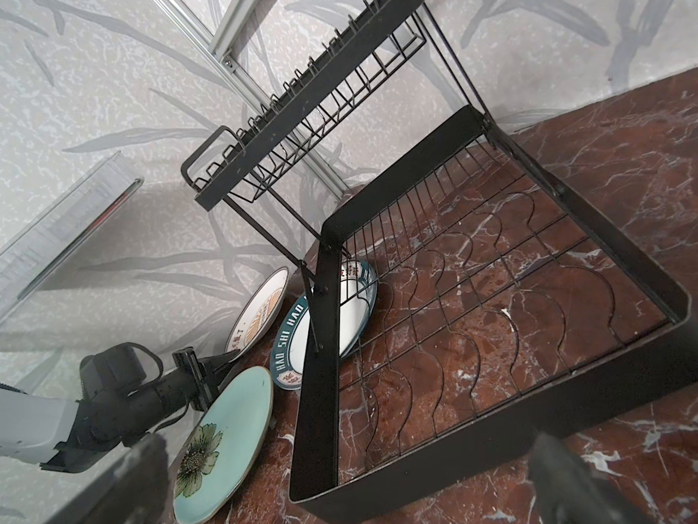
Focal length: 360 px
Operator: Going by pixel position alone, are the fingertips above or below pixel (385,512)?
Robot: above
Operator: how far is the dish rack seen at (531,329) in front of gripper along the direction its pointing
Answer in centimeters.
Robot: ~18 cm
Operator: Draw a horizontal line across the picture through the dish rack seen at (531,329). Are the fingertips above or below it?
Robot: below
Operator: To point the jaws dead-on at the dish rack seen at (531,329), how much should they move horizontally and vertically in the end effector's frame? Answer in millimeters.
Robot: 156 mm right and 112 mm down
